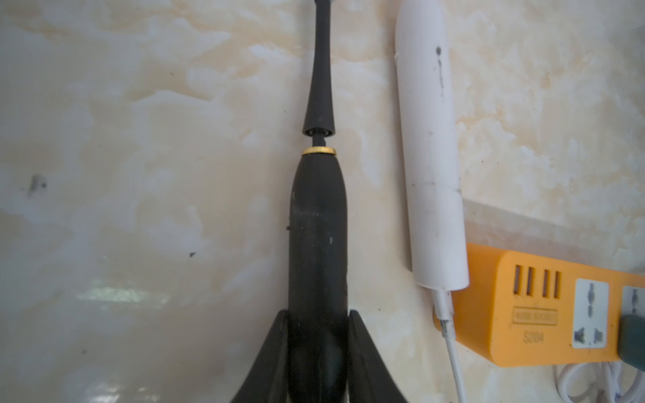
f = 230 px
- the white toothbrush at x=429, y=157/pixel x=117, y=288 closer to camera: pixel x=117, y=288
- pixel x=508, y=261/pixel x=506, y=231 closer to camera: pixel x=508, y=261
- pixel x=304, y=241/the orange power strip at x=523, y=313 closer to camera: pixel x=304, y=241
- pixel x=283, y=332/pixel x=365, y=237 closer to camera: pixel x=283, y=332
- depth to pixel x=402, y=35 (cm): 10.6
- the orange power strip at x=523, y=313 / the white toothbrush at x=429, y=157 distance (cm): 8.1
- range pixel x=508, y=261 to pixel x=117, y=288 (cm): 15.5
